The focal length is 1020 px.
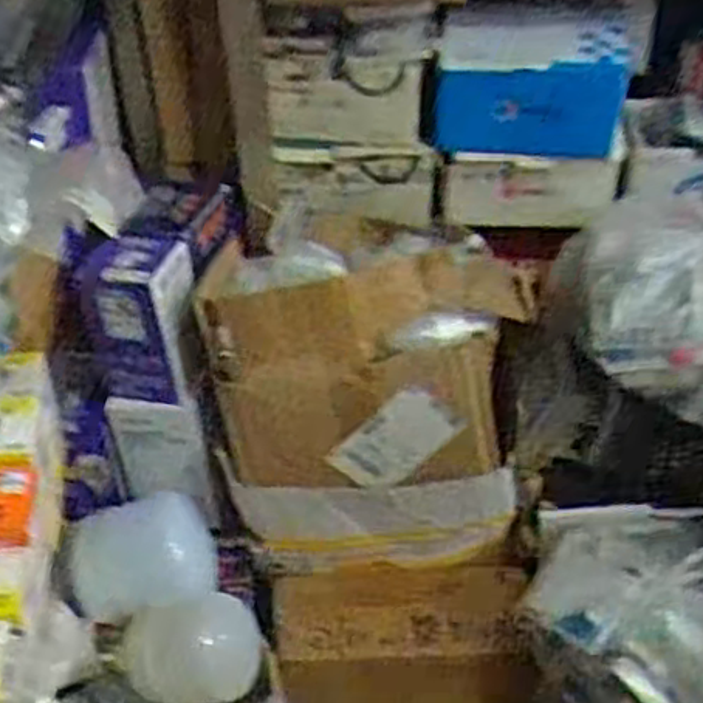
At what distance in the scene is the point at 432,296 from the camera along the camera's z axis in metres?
1.030

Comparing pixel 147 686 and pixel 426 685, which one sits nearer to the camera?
pixel 147 686

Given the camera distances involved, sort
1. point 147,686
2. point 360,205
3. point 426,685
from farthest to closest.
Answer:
point 360,205
point 426,685
point 147,686

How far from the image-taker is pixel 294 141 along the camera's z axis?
113.3cm

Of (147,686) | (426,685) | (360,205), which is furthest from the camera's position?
(360,205)

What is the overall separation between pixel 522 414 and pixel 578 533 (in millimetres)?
141

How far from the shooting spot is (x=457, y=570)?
1.120 metres

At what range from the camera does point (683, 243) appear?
3.236 ft

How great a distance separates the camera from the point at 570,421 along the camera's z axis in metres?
1.057

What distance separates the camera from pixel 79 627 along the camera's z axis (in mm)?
1016

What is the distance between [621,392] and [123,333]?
504mm

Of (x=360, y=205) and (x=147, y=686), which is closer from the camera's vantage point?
(x=147, y=686)

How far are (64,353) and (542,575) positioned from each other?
53.6cm

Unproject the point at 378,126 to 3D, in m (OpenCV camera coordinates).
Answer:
(0.029, -0.245, 1.126)

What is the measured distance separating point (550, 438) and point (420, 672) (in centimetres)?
27.5

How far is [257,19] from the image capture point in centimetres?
107.7

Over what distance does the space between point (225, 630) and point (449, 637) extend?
23.1 cm

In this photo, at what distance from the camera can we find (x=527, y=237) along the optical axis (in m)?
1.210

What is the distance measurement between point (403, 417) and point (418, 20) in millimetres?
402

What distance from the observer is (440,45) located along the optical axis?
107.8cm

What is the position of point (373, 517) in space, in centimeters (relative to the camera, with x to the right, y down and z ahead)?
(2.3, 17.1, 104.6)

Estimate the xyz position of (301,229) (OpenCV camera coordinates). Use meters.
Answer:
(-0.056, -0.134, 1.139)
